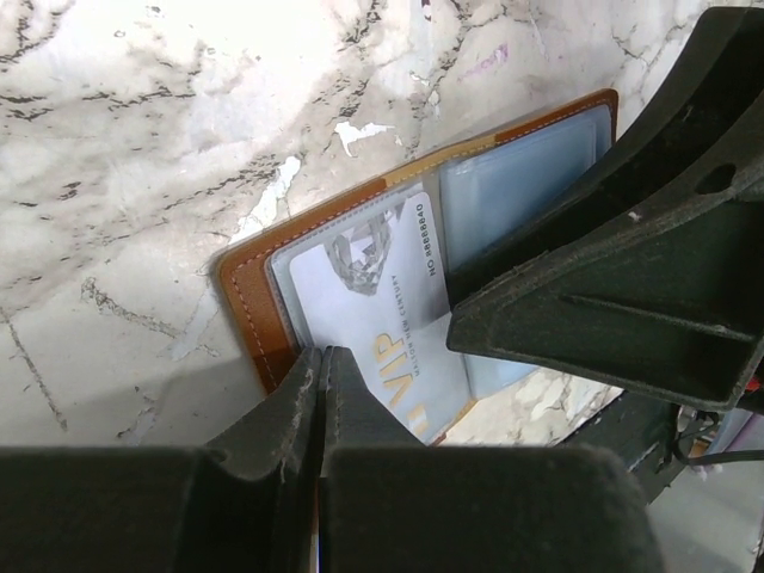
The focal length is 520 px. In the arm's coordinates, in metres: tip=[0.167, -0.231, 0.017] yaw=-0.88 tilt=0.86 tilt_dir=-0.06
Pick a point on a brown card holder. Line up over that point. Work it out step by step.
Brown card holder: pixel (272, 349)
Spot straight below the gripper: (312, 349)
Gap right in the picture: about -0.015 m
Gap up in the picture: about 0.005 m
Picture right, in the arm's axes = (cos(yaw), sin(yaw)) = (cos(-0.88), sin(-0.88)) = (0.637, -0.771)
Picture up, in the arm's axes = (-sin(yaw), cos(yaw)) = (0.771, 0.637)
Move = gap right * picture right + gap up * picture up = -0.015 * (0.637, -0.771) + 0.005 * (0.771, 0.637) = (-0.006, 0.015) m
Target = tip + move = (0.167, -0.231) + (-0.006, 0.015) = (0.161, -0.216) m
Length of the move = sqrt((-0.006)^2 + 0.015^2) = 0.016 m
Lined up before moving (within 0.02 m)? 0.016 < 0.02, so yes
